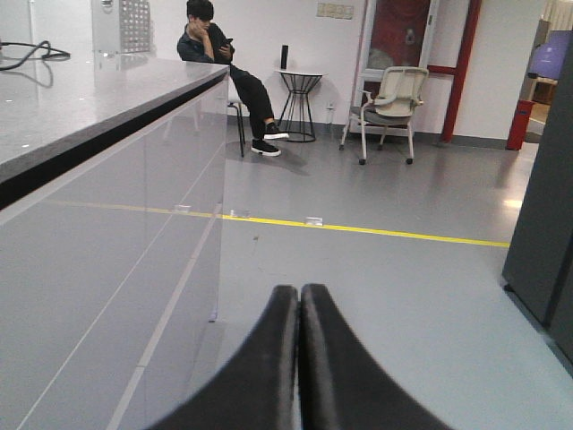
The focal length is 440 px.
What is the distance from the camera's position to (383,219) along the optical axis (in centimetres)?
282.1

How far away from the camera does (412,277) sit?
7.015ft

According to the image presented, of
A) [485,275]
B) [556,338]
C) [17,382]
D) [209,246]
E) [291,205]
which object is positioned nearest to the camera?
[17,382]

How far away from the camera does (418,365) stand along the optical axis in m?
1.545

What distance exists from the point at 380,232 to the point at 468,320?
86.0 centimetres

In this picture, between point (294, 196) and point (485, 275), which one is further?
point (294, 196)

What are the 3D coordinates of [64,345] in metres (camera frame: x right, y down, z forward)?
(-0.223, 0.158, 0.470)

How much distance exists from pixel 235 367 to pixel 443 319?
194.0cm

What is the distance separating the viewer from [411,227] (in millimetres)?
2725

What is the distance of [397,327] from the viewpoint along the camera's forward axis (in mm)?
1744

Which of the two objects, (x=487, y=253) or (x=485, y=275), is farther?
(x=487, y=253)

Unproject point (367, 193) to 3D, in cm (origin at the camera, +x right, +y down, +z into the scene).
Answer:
(67.8, -1.4, 326.9)

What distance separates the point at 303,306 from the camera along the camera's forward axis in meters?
0.102

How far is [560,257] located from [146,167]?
5.476 ft

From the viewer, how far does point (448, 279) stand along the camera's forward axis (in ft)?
7.043

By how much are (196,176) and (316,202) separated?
201.7cm

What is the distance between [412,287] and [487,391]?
0.634 metres

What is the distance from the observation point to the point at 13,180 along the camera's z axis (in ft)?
1.213

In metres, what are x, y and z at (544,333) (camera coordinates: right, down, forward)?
(1.078, 0.553, 1.781)

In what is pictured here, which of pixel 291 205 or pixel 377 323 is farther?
pixel 291 205

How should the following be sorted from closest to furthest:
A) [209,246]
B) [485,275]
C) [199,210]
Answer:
[199,210] < [209,246] < [485,275]

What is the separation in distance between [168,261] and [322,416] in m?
0.831

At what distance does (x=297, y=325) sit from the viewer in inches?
3.77
